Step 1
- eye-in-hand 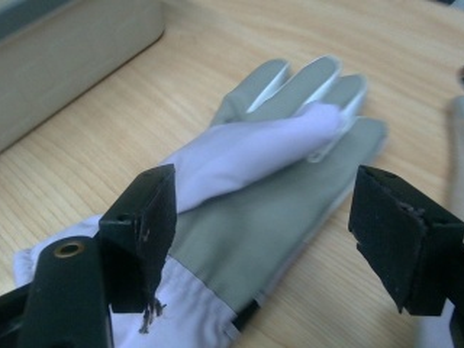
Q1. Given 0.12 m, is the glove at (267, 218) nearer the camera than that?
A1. No.

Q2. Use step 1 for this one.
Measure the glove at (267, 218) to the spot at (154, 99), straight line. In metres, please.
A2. Close to 0.150 m.

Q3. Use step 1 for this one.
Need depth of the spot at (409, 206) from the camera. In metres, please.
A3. 0.073 m or so.

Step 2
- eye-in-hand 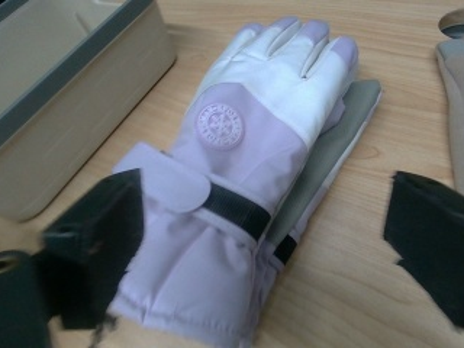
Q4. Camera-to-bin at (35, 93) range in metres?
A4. Depth: 0.237 m.

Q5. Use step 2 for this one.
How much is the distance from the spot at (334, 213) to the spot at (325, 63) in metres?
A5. Around 0.102 m.

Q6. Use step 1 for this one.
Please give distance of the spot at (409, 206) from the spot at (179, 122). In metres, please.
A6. Estimated: 0.201 m.

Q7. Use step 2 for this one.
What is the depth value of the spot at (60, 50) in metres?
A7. Roughly 0.421 m from the viewpoint.

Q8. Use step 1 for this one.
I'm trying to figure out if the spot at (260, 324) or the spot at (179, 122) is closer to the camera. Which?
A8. It's the spot at (260, 324).

